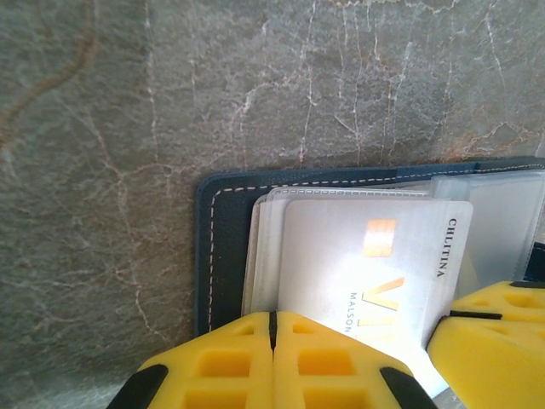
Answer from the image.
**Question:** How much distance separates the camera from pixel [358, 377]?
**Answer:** about 5.9 cm

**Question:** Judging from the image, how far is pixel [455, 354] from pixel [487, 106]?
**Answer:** about 8.3 cm

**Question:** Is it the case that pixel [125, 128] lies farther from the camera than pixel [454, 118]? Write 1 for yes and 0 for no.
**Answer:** 0

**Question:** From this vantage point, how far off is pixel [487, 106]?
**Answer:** about 11.6 cm

